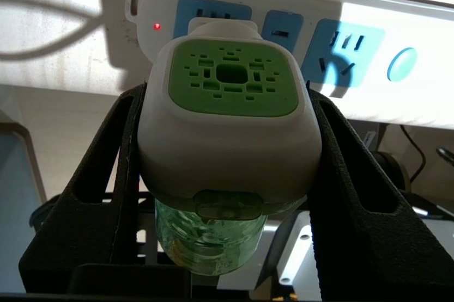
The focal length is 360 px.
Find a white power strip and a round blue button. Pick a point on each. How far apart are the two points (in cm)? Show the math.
White power strip: pixel (413, 93), depth: about 19.3 cm
Round blue button: pixel (403, 61), depth: about 17.9 cm
Difference across the image: about 2.1 cm
Depth difference = 19.3 - 17.9 = 1.4 cm
Straight-line distance = sqrt(difference across the image^2 + depth difference^2) = sqrt(2.1^2 + 1.4^2) = 2.5 cm
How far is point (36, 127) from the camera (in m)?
1.229
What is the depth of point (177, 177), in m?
0.087
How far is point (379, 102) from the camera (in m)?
0.198
